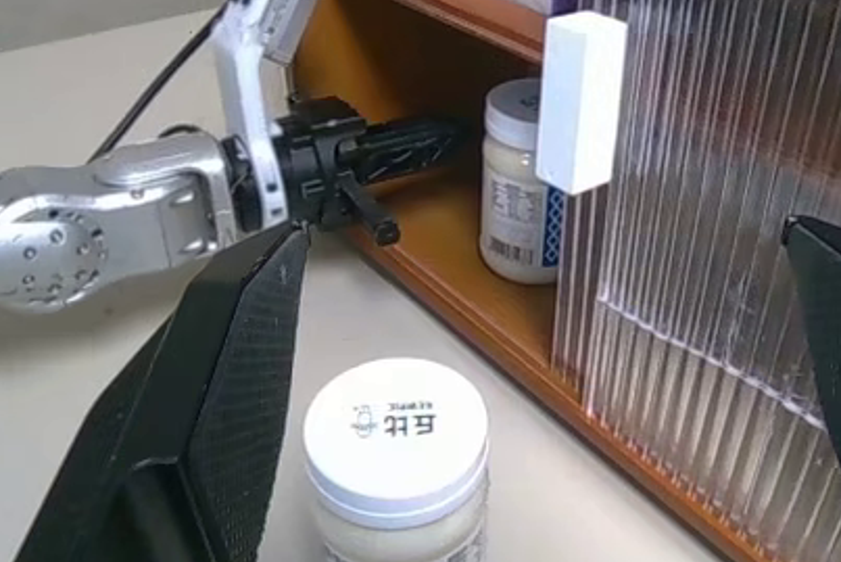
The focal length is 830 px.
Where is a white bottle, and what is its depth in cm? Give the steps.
Position in the image: (397, 429)
Opposite edges: (315, 494), (485, 474)
Size in the image = sqrt((485 - 315)^2 + (494 - 474)^2) = 171 px
Real size: about 4.2 cm
Depth = focal length * real size / size in the image = 830 * 4.2 / 171 = 20.4 cm
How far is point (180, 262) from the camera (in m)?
0.33
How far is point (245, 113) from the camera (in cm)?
33.7
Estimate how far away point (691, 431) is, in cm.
26.2
